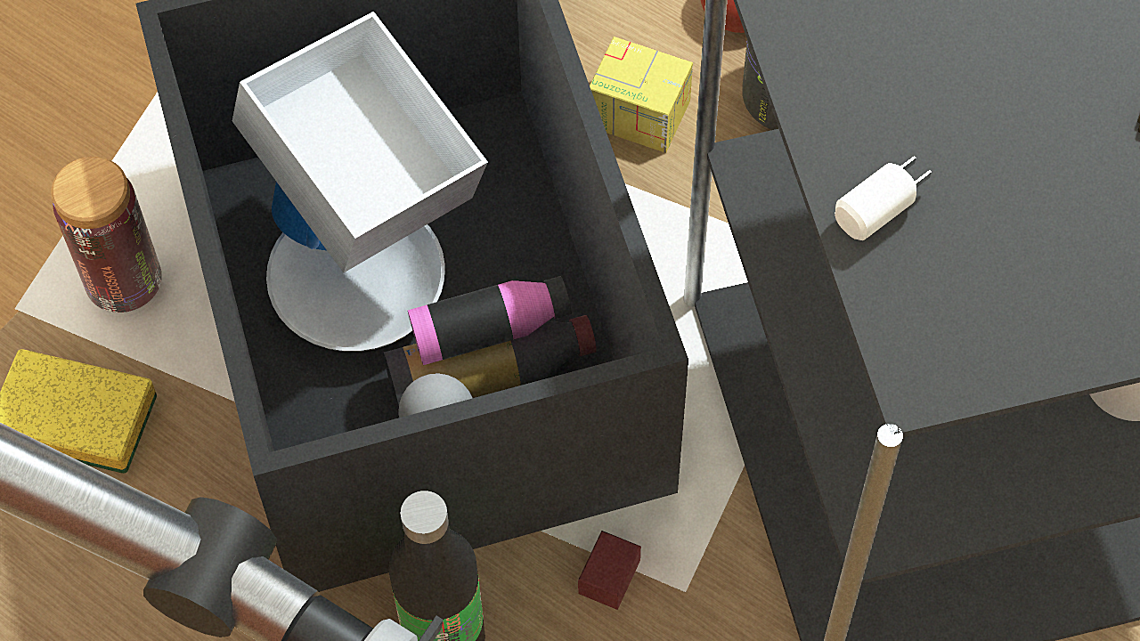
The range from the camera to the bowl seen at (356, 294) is one hundred seventy-seven centimetres.
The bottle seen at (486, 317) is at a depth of one hundred sixty-six centimetres.
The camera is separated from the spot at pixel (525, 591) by one hundred sixty-six centimetres.
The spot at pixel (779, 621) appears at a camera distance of one hundred sixty-four centimetres.
